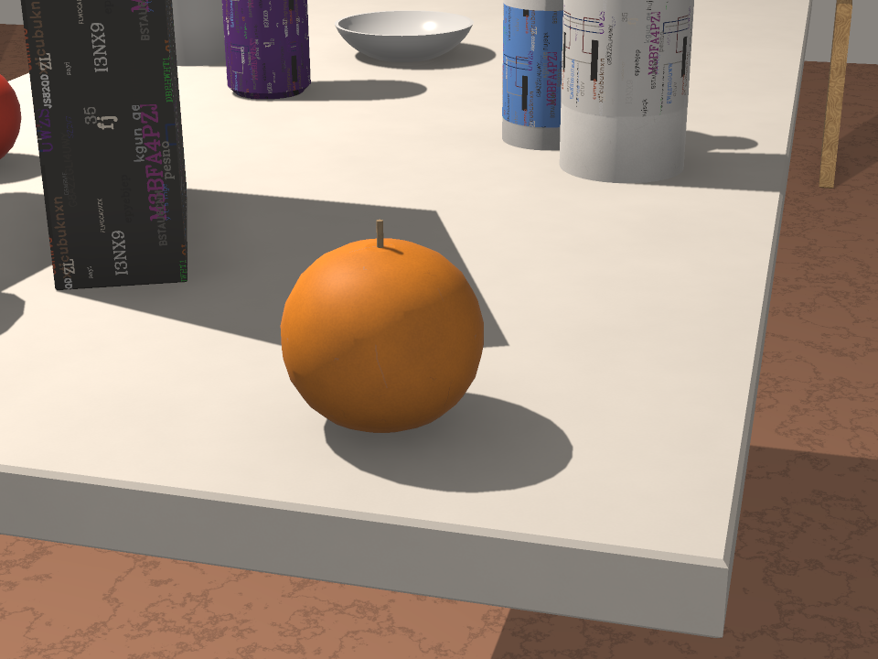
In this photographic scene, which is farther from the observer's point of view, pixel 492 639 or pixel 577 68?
pixel 492 639

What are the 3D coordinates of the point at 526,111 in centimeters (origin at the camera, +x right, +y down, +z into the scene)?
(5.5, -13.8, 89.3)

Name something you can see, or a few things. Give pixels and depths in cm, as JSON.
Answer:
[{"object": "bowl", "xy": [404, 25], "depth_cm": 121.2}]

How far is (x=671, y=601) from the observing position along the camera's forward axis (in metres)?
0.458

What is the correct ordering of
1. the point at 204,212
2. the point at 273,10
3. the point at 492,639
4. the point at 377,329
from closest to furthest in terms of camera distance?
the point at 377,329
the point at 204,212
the point at 273,10
the point at 492,639

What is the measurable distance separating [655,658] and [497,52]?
2.981 ft

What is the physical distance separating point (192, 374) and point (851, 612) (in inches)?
58.48

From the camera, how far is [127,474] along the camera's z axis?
50.4 centimetres

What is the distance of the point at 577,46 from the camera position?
816 millimetres

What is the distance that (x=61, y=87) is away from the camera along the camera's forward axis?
0.638m

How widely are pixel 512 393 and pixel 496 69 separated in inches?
23.87

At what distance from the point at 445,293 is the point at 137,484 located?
0.129 m

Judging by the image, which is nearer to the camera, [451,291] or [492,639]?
[451,291]

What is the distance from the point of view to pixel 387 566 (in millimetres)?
482

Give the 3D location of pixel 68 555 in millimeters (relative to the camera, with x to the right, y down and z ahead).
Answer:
(-531, 323, 2017)

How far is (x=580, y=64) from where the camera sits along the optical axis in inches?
32.21

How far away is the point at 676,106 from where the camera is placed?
82.5cm

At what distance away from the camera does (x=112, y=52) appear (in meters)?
0.636
